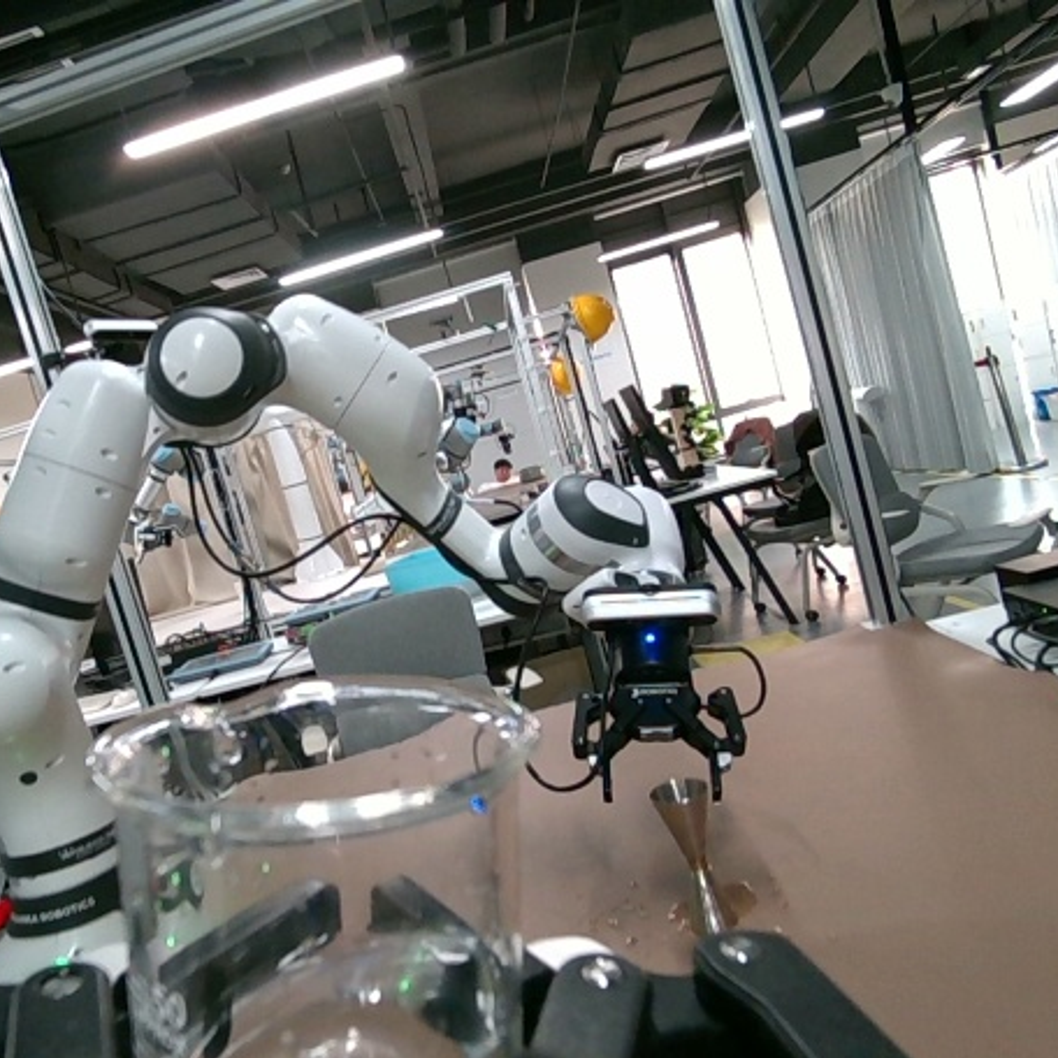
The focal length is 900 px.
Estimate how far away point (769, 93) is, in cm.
127.8
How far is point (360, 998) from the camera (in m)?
0.092
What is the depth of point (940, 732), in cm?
95.4
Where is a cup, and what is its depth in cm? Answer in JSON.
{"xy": [321, 829], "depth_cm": 9.0}
